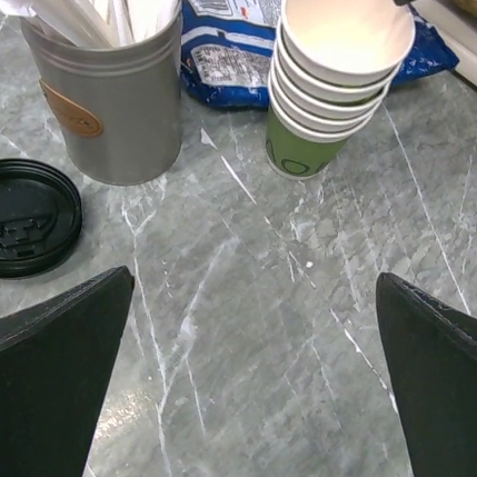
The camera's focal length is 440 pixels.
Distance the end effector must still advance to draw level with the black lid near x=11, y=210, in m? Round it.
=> 0.14 meters.
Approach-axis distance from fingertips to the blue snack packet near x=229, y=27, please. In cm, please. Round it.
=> 36 centimeters.
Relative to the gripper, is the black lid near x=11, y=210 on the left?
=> Yes.
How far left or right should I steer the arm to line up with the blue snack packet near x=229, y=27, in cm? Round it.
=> Left 4 centimeters.
